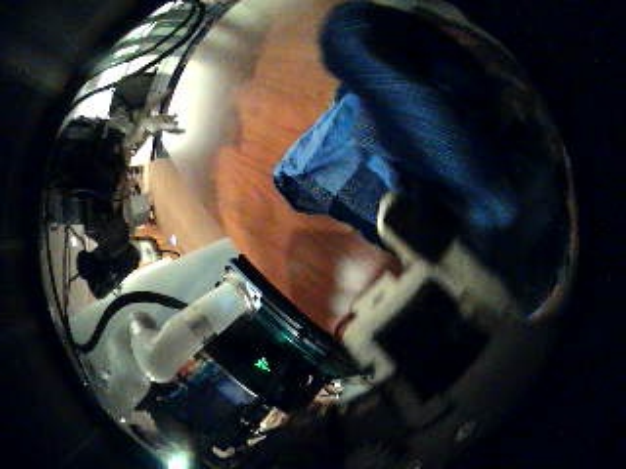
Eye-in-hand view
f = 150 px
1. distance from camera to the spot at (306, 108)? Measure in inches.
4.4
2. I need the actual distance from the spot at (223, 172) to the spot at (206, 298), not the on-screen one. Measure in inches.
11.1
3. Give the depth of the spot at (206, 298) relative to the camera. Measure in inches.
11.1
